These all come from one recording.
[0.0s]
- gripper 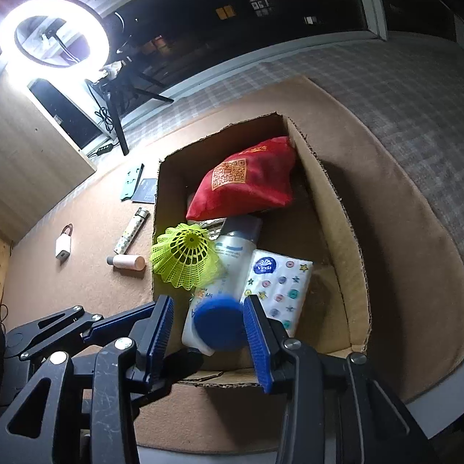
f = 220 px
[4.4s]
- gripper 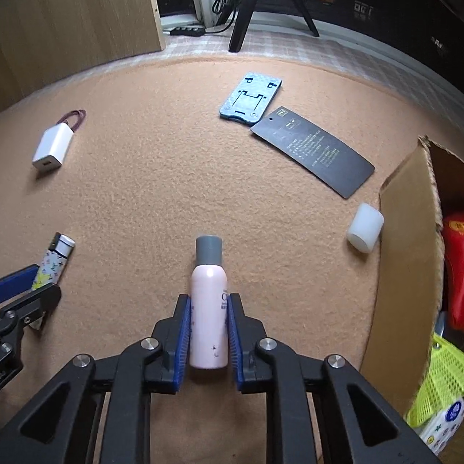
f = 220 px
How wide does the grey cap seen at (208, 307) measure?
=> 0.018 metres
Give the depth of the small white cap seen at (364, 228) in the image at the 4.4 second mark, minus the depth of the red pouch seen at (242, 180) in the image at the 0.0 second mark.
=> -0.084 metres
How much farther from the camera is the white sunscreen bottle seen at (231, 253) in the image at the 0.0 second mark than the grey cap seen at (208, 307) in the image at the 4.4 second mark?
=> 0.109 metres
